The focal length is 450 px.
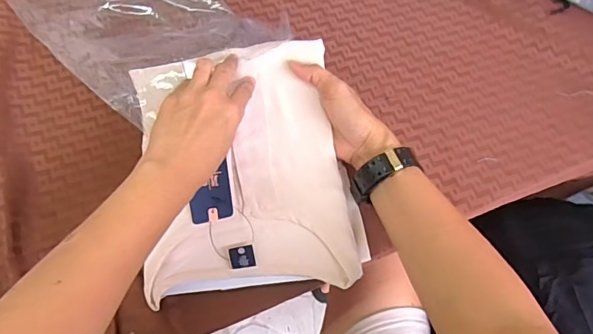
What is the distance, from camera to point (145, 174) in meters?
0.364

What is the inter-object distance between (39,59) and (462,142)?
54.1cm

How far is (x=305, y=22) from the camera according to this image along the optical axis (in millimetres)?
620

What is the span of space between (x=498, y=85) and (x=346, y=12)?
0.748ft

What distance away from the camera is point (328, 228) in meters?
0.474

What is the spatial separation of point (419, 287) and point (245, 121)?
0.806 ft

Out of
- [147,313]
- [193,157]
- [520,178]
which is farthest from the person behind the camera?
[520,178]

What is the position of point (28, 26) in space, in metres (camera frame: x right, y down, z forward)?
(-0.344, -0.180, 0.577)

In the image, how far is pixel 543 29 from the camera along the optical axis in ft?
2.019

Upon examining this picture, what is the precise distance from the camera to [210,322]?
464 millimetres

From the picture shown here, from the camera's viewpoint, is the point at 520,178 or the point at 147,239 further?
the point at 520,178

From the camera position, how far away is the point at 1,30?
0.567m

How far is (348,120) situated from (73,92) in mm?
344

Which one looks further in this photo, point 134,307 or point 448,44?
point 448,44

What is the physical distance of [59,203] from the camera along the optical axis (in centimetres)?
49.4

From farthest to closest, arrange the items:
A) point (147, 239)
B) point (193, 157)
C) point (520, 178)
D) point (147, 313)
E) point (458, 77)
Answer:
point (458, 77)
point (520, 178)
point (147, 313)
point (193, 157)
point (147, 239)

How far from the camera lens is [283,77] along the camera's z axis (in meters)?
0.491

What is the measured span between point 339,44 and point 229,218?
287 millimetres

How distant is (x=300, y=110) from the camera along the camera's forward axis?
0.492m

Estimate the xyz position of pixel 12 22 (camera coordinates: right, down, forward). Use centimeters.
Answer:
(-36.4, -18.5, 57.6)

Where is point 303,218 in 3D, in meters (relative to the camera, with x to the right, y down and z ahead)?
(0.008, 0.055, 0.477)

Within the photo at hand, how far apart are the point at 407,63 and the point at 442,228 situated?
0.917 ft

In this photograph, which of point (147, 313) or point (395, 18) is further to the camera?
point (395, 18)
